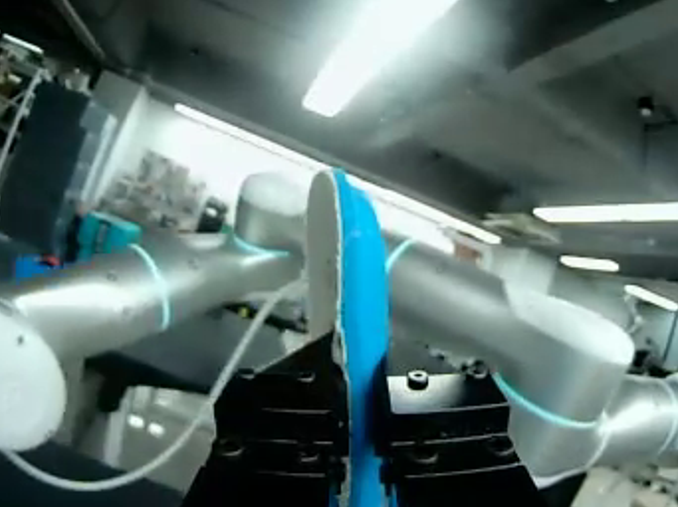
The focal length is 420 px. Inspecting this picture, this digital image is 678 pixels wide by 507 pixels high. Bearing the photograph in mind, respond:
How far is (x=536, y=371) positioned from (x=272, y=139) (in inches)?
200.10

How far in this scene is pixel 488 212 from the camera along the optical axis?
5193mm

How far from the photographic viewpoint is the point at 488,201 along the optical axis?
5.217m

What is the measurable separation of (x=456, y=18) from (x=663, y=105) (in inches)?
68.76

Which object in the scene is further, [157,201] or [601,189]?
[157,201]

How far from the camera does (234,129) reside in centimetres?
518.7

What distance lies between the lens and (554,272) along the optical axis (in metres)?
5.231

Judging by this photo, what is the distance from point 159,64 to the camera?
4.736m

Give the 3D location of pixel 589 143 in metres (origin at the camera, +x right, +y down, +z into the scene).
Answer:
(2.168, -0.881, 3.068)

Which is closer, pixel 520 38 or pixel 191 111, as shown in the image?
pixel 520 38

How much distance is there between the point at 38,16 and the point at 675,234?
8.693 meters

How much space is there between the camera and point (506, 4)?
2.166m

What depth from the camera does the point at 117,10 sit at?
3796mm

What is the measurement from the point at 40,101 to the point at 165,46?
12.692 ft

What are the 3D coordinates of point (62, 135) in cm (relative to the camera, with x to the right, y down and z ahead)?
(-122.9, -46.2, 150.3)

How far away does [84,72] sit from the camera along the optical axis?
14.944ft

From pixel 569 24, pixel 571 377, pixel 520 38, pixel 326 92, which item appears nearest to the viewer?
pixel 571 377
